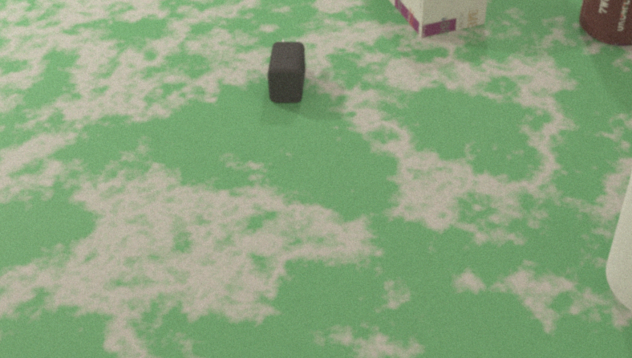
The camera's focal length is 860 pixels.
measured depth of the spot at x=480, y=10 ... 81.2 cm.
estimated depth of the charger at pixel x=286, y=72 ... 71.5 cm.
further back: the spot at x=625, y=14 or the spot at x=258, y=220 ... The spot at x=625, y=14.
